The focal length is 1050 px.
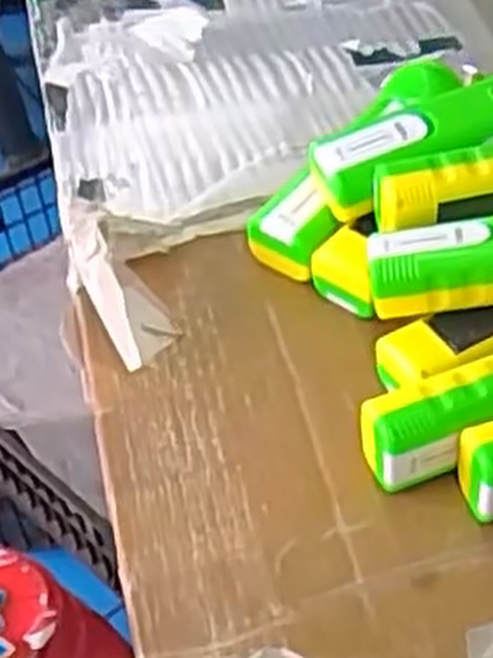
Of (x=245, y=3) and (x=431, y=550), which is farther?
(x=245, y=3)

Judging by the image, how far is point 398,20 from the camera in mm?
714

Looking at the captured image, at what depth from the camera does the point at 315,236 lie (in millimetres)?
540

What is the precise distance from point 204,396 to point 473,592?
0.16m

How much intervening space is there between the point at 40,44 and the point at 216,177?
0.18 metres

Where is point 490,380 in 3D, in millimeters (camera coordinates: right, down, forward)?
(104, 22, 439)

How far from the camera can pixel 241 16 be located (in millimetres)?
719

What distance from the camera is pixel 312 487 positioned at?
46.2cm

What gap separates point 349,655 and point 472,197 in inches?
8.55

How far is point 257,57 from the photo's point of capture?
0.70 metres

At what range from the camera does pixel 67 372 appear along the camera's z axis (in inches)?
54.17

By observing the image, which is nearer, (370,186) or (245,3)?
(370,186)

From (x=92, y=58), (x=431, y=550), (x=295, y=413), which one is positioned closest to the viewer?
(x=431, y=550)

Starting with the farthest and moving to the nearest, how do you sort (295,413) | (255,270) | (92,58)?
1. (92,58)
2. (255,270)
3. (295,413)

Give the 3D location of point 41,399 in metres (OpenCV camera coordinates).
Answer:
(-0.254, 0.092, 1.364)

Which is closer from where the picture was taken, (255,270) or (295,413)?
(295,413)

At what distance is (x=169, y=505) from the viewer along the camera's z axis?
46.3 centimetres

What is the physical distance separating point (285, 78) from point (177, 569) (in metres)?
0.35

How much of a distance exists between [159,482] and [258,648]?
9.9cm

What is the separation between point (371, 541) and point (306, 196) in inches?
7.45

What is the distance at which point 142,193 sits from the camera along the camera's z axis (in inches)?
24.16

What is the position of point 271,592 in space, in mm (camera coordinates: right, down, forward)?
(10, 107, 423)

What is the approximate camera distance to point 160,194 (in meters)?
0.61
